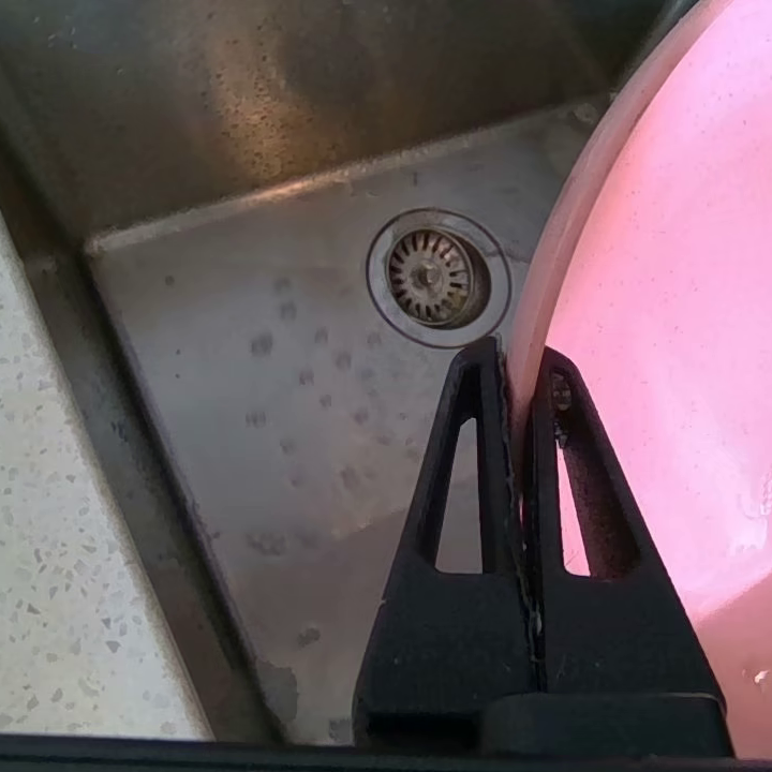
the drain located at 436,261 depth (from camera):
55 centimetres.
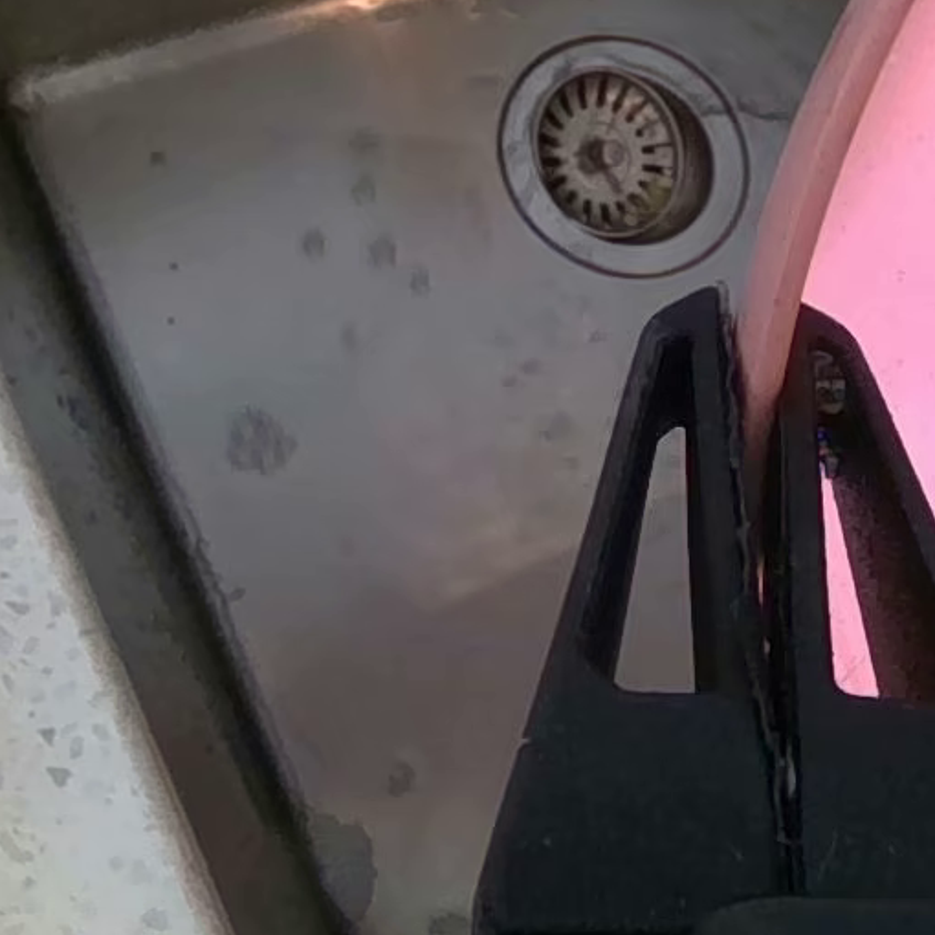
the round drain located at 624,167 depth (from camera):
54 centimetres.
